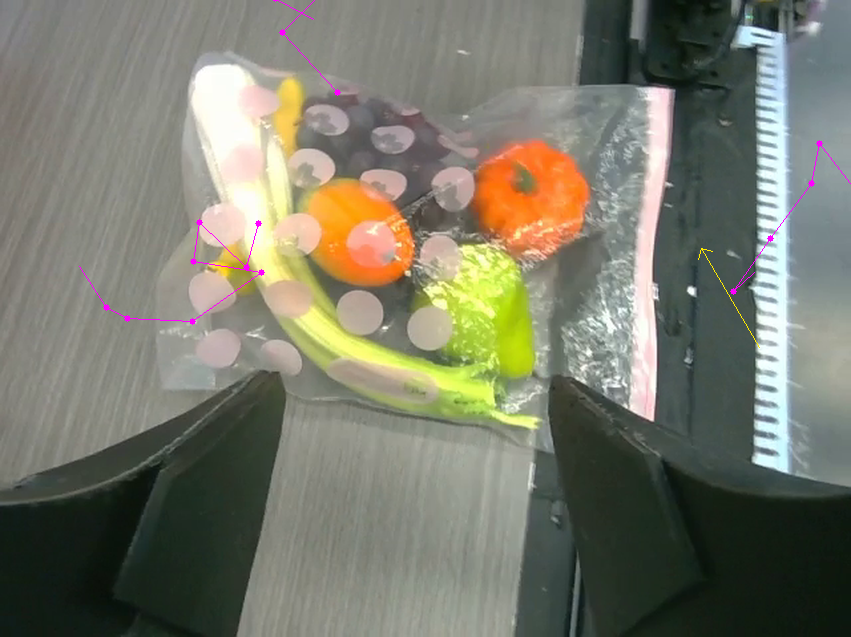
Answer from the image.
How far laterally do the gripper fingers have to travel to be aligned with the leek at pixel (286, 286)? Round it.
3 inches left, more or less.
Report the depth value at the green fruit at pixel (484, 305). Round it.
Maybe 12 inches.
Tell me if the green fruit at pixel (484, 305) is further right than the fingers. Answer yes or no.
yes
